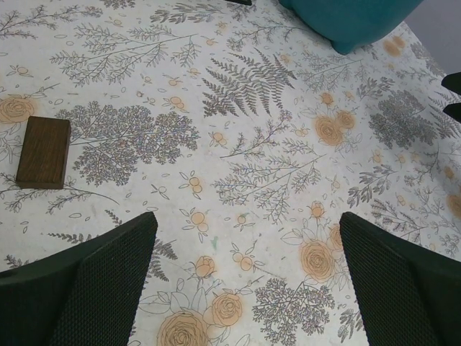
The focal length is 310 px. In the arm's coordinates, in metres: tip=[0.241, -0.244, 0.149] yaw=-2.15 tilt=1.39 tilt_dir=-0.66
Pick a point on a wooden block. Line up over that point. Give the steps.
Wooden block: at (41, 172)
Spot straight below the gripper: (188, 271)
Error right in the picture ~ -0.125 m
Error up in the picture ~ 0.061 m
Picture right, in the arm's axes = (cos(yaw), sin(yaw)) = (cos(-2.15), sin(-2.15)) = (-0.547, -0.837)
Picture up, in the arm's axes = (-sin(yaw), cos(yaw)) = (0.837, -0.547)
Move = error right * picture right + error up * picture up = -0.125 * (-0.547, -0.837) + 0.061 * (0.837, -0.547) = (0.119, 0.071) m
Goal = tip + move = (0.241, -0.244) + (0.119, 0.071) = (0.360, -0.173) m
Length of the move = sqrt(0.119**2 + 0.071**2) = 0.139 m
Lined up already (within 0.02 m)? 0.139 >= 0.02, so no
